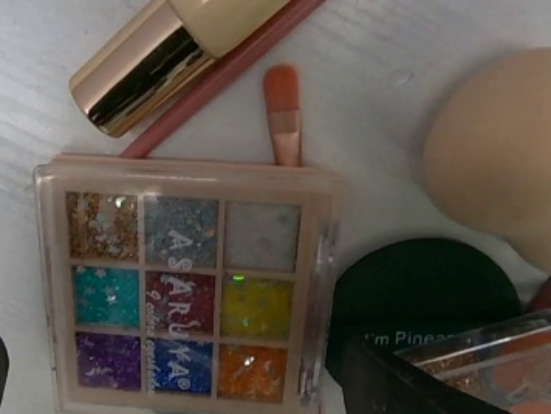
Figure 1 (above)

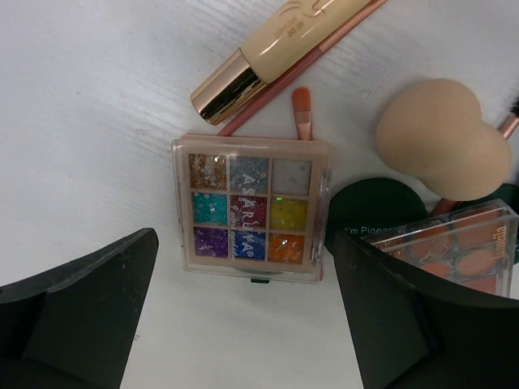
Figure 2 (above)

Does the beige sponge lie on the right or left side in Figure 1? Right.
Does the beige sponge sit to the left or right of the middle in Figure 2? Right.
